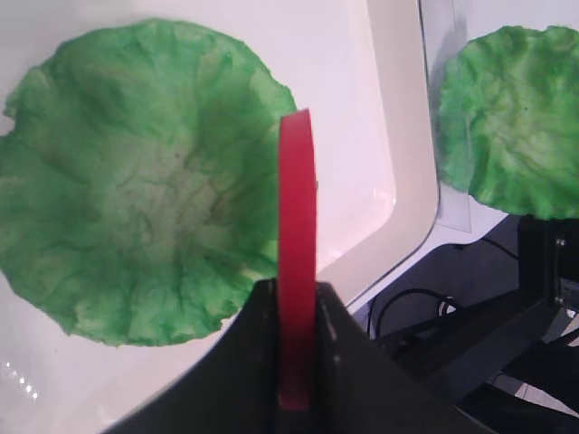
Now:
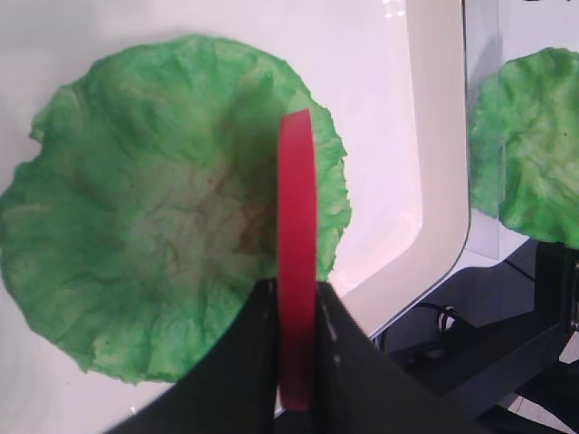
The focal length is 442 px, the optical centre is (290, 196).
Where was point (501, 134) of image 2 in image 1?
[468, 112]
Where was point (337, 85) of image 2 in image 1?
[303, 68]
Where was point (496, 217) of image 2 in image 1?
[465, 192]
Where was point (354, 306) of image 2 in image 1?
[331, 280]
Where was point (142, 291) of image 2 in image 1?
[119, 259]
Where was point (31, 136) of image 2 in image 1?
[5, 113]
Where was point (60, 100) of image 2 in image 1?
[30, 80]
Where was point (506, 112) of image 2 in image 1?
[470, 90]
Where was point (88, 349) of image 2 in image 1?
[69, 312]
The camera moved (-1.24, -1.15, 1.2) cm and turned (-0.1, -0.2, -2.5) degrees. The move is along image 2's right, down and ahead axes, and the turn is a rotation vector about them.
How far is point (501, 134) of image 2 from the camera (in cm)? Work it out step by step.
Same point in image 1: (468, 112)
Lens distortion: small
Without the rotation = (468, 112) rotated by (0.1, 0.2, 2.5) degrees = (473, 119)
Shift in x = 473 - 501 = -28 px
Pixels from centre = 473 - 290 = 183 px
Depth = (focal length * move right - pixels from centre * move ahead) / shift = (442 * (-1.24) - 183 * 1.2) / (-28) = (-548.08 - 219.6) / (-28) = -767.68 / (-28) = 27.4 cm
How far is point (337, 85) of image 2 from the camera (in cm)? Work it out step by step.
Same point in image 1: (303, 68)
Lens distortion: small
Without the rotation = (303, 68) rotated by (0.1, 0.2, 2.5) degrees = (310, 68)
Shift in x = 310 - 337 = -27 px
Pixels from centre = 310 - 290 = 20 px
Depth = (focal length * move right - pixels from centre * move ahead) / shift = (442 * (-1.24) - 20 * 1.2) / (-27) = (-548.08 - 24) / (-27) = -572.08 / (-27) = 21.2 cm
